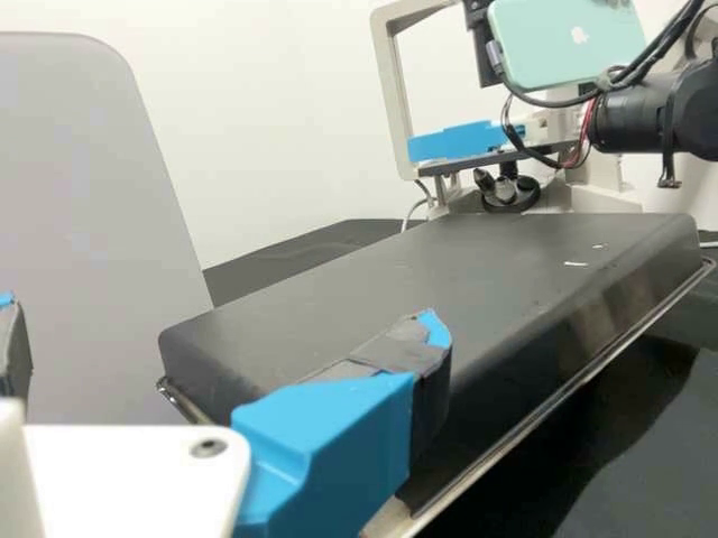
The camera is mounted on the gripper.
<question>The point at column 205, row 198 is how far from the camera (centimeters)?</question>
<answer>141.3 centimeters</answer>
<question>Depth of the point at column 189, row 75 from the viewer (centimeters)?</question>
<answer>135.2 centimeters</answer>
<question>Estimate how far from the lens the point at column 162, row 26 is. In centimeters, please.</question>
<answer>131.1 centimeters</answer>
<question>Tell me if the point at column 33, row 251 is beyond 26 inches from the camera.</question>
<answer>no</answer>
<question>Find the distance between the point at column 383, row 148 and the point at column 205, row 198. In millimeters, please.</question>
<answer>539 millimeters</answer>
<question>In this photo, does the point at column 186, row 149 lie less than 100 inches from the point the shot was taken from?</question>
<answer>yes</answer>
